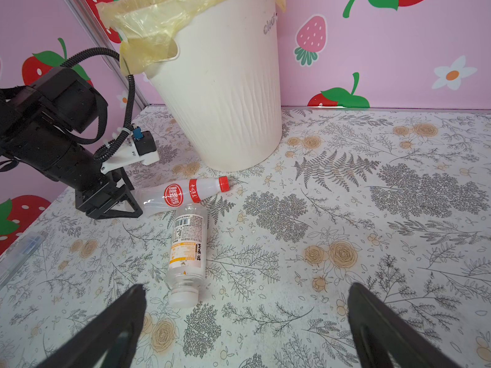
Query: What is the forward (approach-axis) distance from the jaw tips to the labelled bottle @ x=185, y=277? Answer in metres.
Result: About 0.141 m
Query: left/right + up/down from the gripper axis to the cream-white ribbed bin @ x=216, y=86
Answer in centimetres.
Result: Left by 4.2 cm / up by 6.1 cm
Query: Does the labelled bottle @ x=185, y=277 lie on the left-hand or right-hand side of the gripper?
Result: Left
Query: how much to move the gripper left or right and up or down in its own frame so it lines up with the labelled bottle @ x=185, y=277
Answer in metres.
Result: Left by 0.083 m / down by 0.161 m
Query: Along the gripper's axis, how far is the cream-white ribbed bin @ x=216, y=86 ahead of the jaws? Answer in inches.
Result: About 11.0 in
